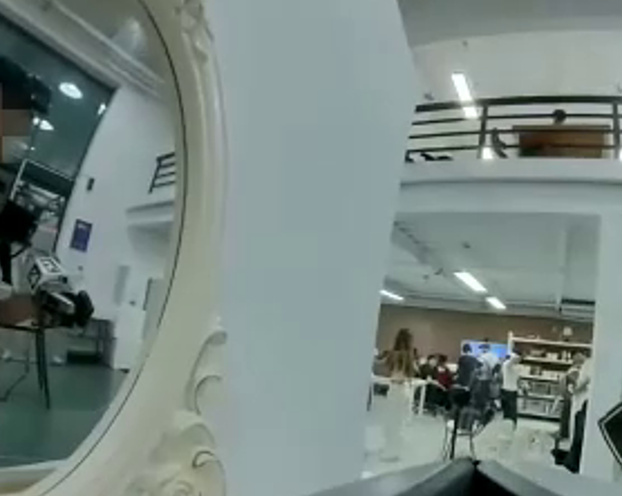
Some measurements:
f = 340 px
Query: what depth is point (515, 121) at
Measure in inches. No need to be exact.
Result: I'd estimate 112 inches.
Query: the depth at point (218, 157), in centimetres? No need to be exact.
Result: 49 centimetres.
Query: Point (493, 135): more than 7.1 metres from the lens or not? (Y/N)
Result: N.
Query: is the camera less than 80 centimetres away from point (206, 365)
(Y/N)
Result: Y.
